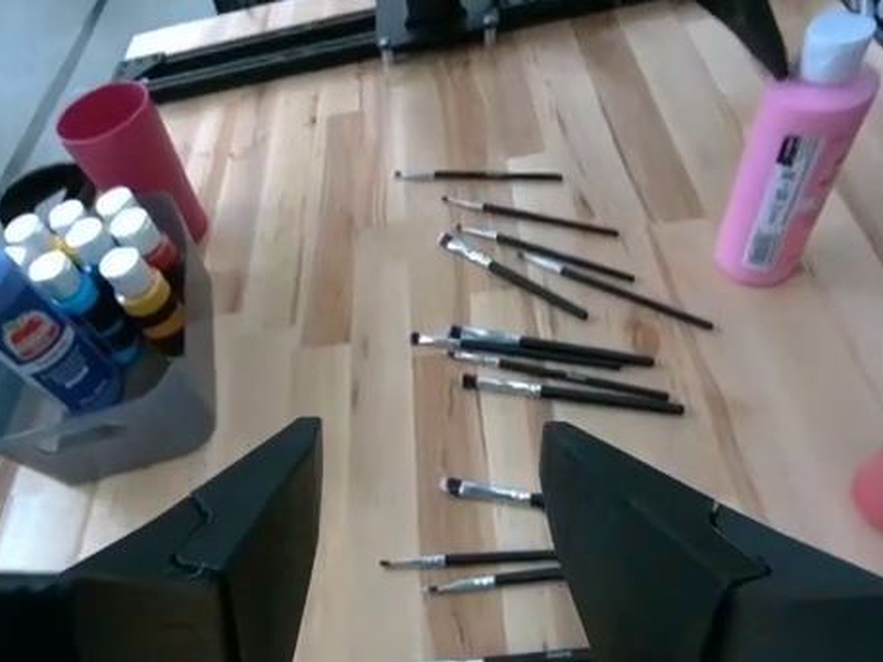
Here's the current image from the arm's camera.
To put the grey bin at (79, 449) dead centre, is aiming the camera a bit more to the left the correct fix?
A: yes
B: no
A
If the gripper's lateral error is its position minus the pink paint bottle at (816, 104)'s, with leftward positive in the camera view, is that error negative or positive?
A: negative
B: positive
B
